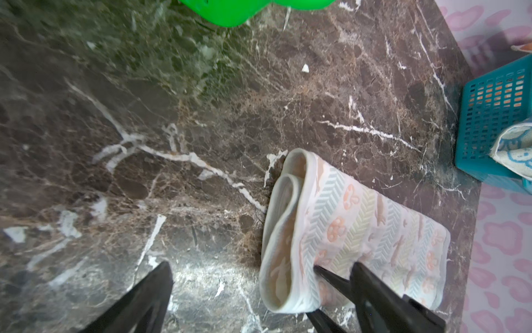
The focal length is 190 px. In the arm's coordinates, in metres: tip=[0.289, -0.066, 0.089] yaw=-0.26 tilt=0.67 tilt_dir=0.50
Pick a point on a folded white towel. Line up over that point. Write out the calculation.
Folded white towel: at (359, 230)
Going straight down, the gripper lands at: (210, 225)
Offset right in the picture ≈ 0.177 m
Offset up in the picture ≈ -0.027 m
Picture right, in the arm's axes = (cos(yaw), sin(yaw)) = (cos(-0.26), sin(-0.26)) = (0.966, -0.257)
Picture up, in the arm's axes = (-sin(yaw), cos(yaw)) = (0.257, 0.966)
Move = offset right × picture right + offset up × picture up = 0.177 × (0.966, -0.257) + (-0.027) × (0.257, 0.966) = (0.164, -0.072) m
New position = tip + move = (0.289, -0.066) + (0.164, -0.072) = (0.453, -0.138) m
Distance to move = √(0.164² + (-0.072)²) = 0.179 m
Lined up to begin with (within 0.02 m)? 0.179 ≥ 0.02, so no
